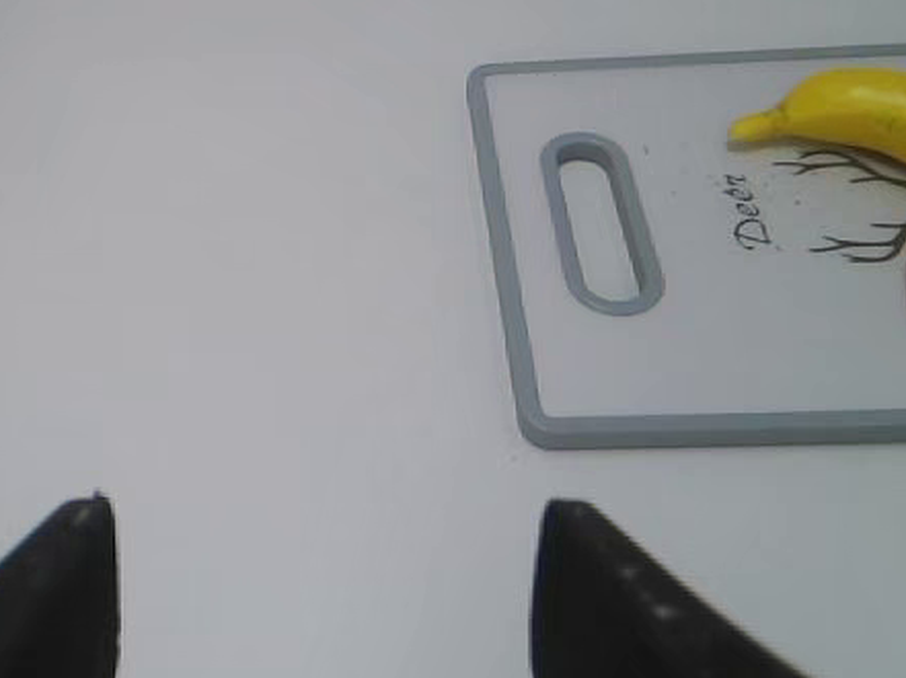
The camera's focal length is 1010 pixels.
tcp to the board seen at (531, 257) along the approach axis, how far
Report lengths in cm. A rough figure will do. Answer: 32
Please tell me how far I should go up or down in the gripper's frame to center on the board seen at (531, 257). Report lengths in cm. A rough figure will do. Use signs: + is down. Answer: 6
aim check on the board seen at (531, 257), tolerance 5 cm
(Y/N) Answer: N.
